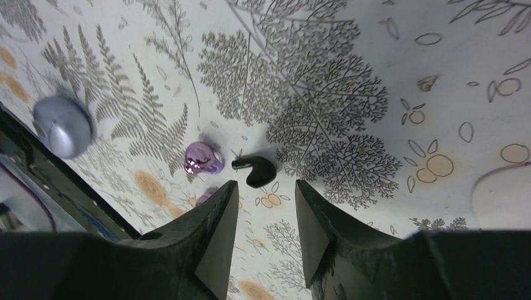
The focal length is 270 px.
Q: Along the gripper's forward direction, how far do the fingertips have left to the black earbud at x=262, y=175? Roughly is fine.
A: about 1 centimetre
